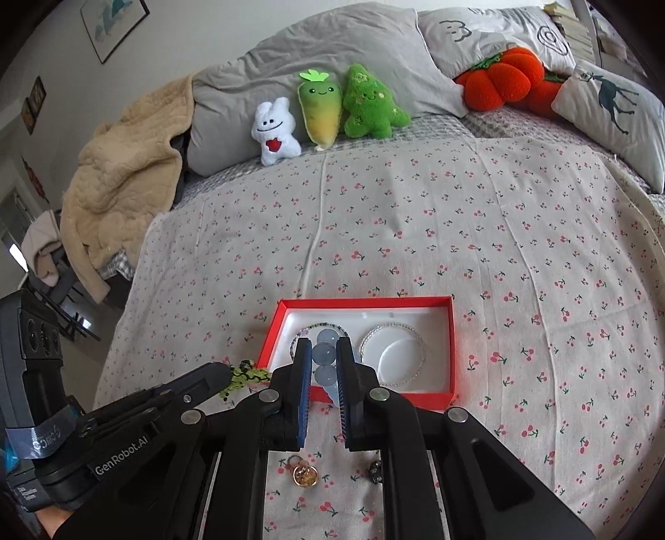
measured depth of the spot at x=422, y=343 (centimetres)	21.5
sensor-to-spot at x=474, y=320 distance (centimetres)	23.9
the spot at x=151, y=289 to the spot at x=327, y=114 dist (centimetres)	61.3
